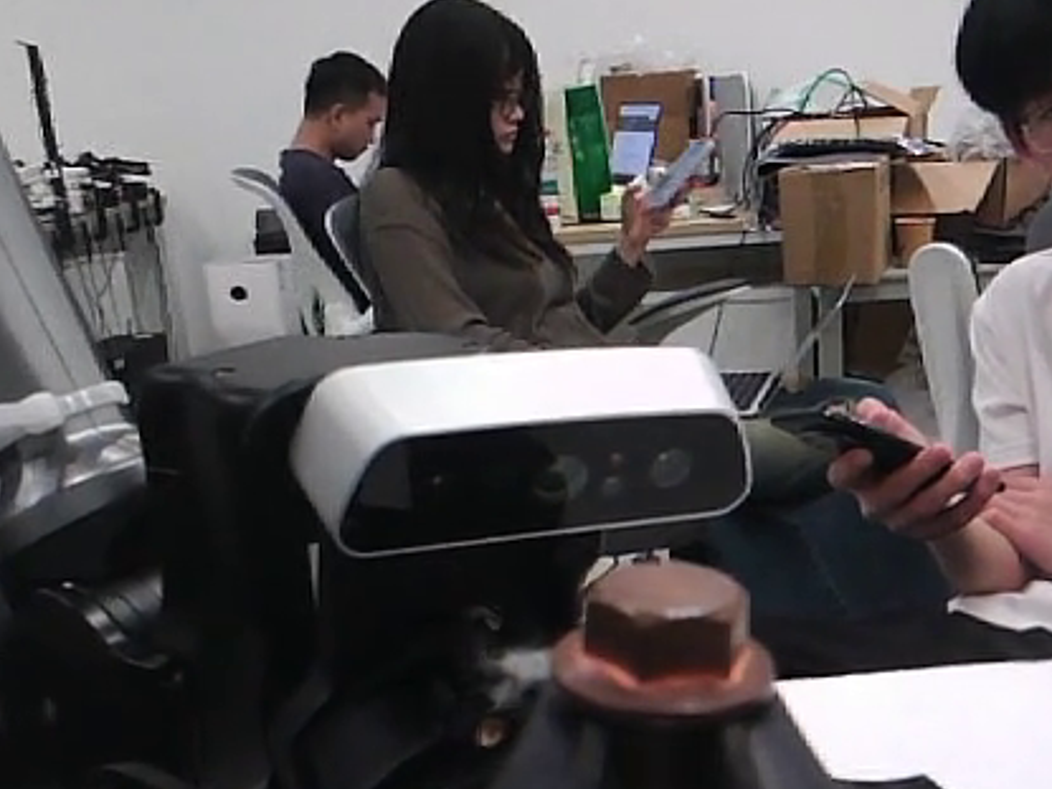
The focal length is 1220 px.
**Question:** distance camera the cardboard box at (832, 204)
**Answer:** That's 1.98 m.

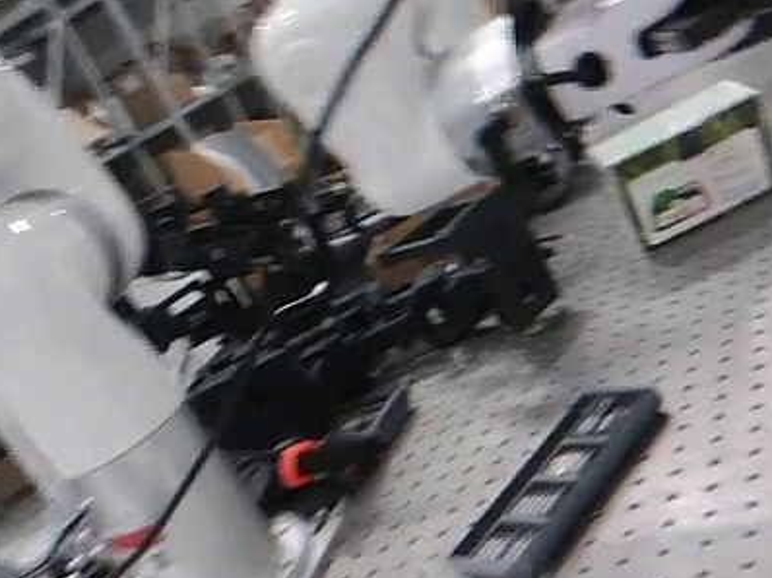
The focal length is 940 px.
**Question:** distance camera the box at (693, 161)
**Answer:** That's 0.89 m.

